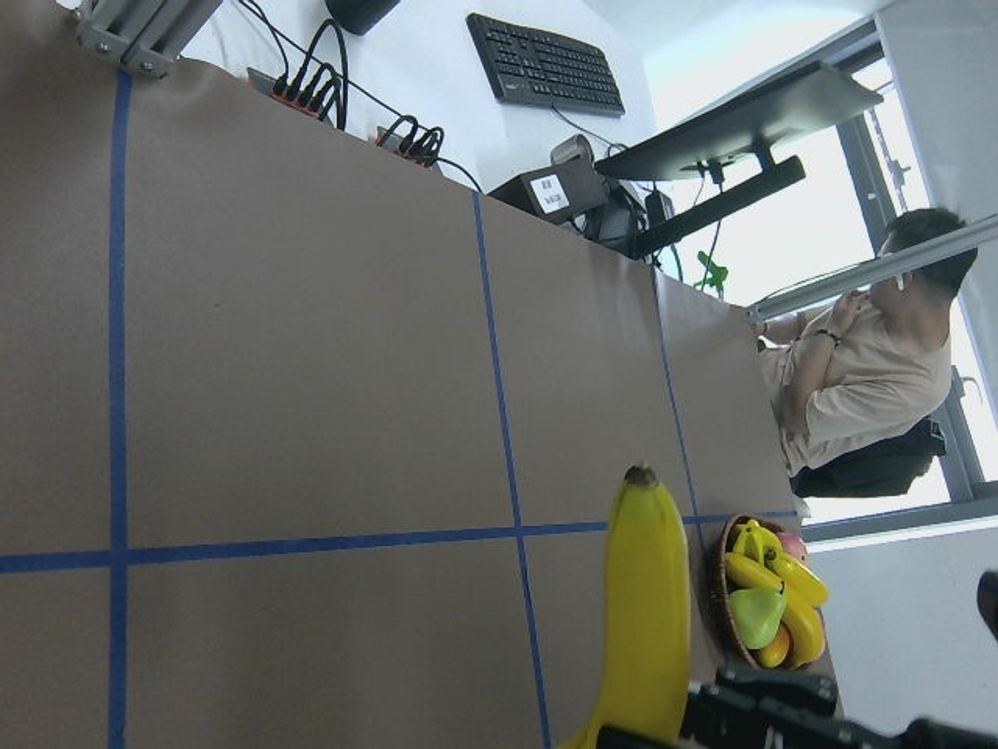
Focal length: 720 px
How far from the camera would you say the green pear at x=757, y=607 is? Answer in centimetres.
The depth is 95.8 cm.
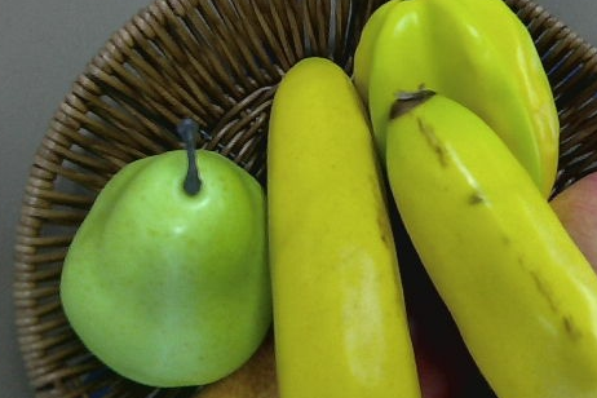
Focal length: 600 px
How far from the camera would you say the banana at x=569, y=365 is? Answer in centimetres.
The depth is 15.1 cm.
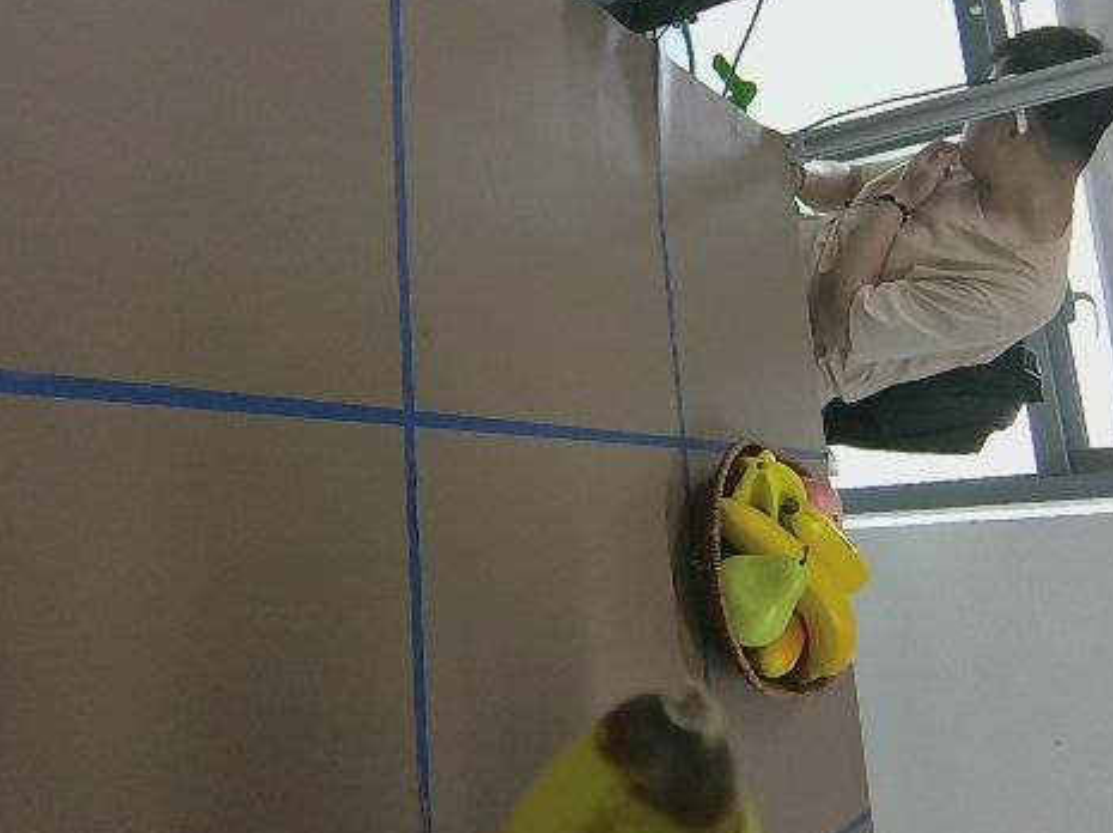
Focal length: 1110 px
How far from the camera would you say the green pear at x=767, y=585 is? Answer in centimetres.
The depth is 93.7 cm.
